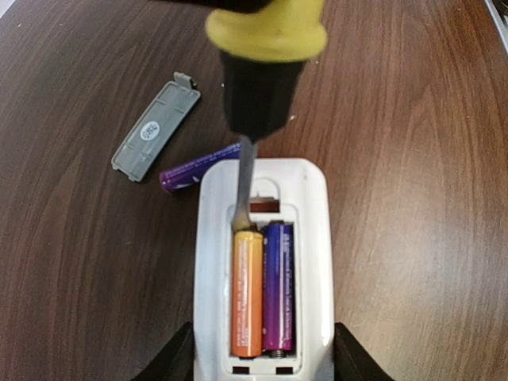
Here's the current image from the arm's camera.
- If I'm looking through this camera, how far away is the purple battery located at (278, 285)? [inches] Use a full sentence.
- The purple battery located at (278, 285) has a depth from the camera of 3.4 inches.
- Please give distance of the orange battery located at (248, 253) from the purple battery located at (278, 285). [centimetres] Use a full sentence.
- The vector from the orange battery located at (248, 253) to the purple battery located at (278, 285) has a length of 1.5 centimetres.
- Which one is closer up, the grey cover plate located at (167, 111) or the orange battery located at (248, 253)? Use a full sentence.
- In the comparison between the grey cover plate located at (167, 111) and the orange battery located at (248, 253), the closer to the camera is the orange battery.
